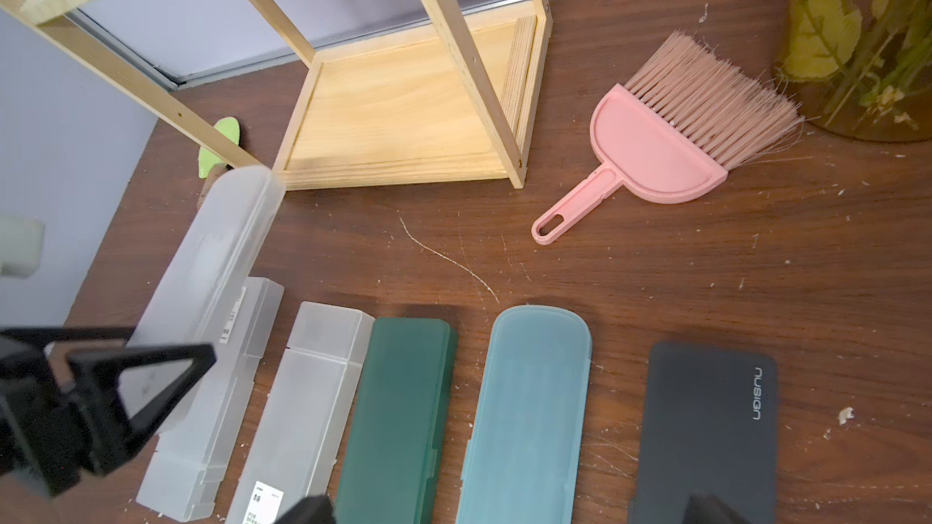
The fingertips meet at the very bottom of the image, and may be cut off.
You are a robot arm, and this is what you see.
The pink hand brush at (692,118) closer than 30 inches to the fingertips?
Yes
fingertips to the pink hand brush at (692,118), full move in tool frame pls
6.2 inches right, 2.9 inches up and 10.6 inches forward
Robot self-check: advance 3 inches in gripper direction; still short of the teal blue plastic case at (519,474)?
Yes
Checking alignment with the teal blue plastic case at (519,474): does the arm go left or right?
Right
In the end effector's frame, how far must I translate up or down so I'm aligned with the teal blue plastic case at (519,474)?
4.8 inches down
